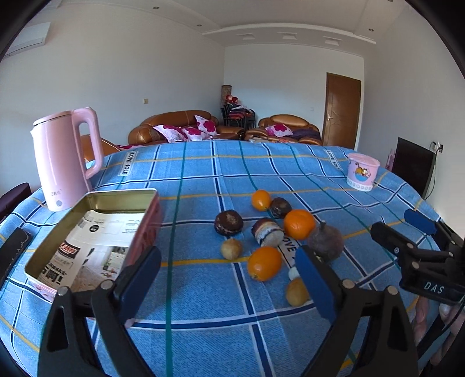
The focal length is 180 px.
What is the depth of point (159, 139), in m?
2.19
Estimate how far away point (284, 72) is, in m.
3.28
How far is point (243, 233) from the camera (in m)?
0.24
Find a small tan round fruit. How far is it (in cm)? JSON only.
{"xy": [298, 295], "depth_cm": 13.9}
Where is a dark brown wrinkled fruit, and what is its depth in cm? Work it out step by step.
Pixel: (228, 221)
Endpoints: (214, 223), (243, 223)
Apparent size = 243 - 214 = 29 px
Physical size ~ 4.0 cm
Depth = focal length * physical size / apparent size = 180 * 4.0 / 29 = 24.8 cm
